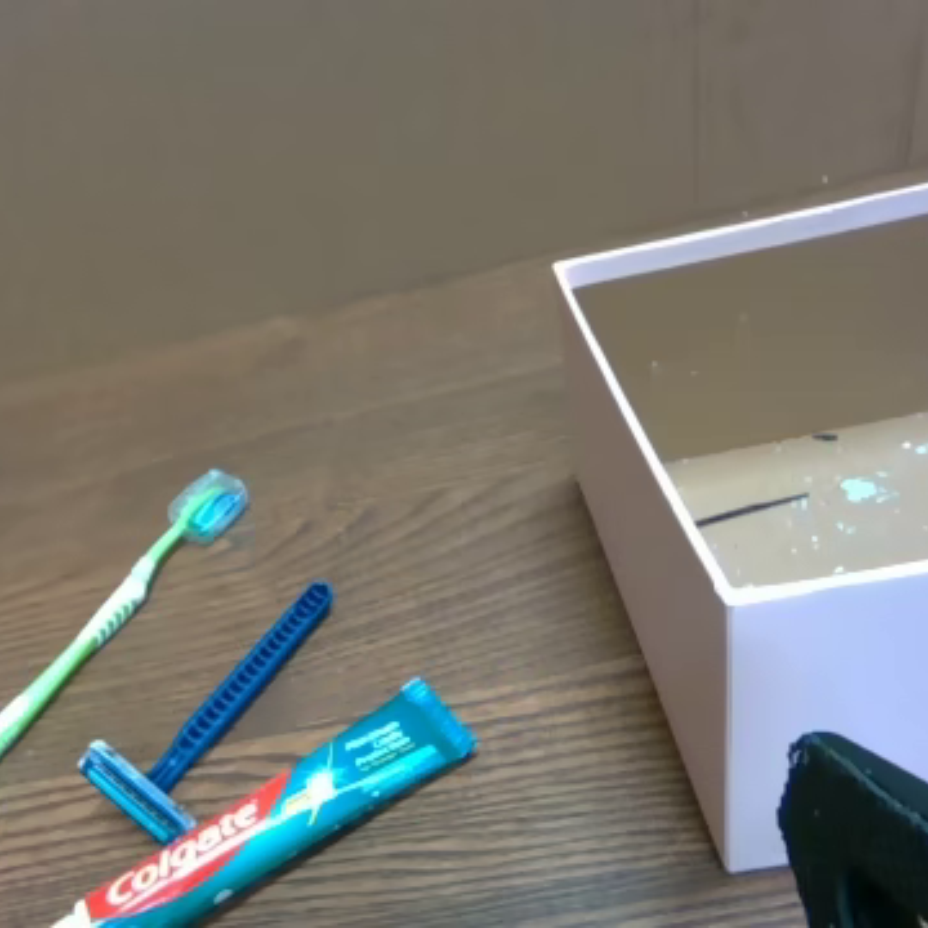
Input: I want to know the distance between the gripper fingertips and the box at pixel column 908, row 351.
[A] 0.338 meters
[B] 0.084 meters
[C] 0.169 meters
Output: [A]
